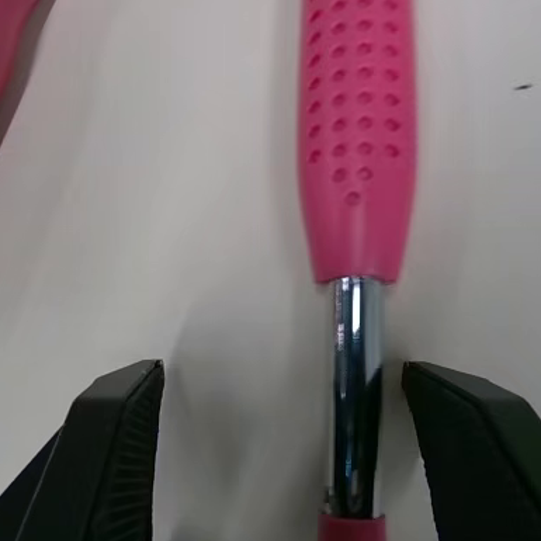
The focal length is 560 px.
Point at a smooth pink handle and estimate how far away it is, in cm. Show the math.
Pixel: (359, 99)
Endpoints: (300, 134), (415, 134)
Size in pixels = 415 - 300 = 115 px
Physical size ≈ 2.0 cm
Distance = focal length * physical size / size in pixels = 560 * 2.0 / 115 = 9.7 cm
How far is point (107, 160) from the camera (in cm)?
11.9
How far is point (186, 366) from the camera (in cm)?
11.0
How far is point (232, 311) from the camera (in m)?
0.109
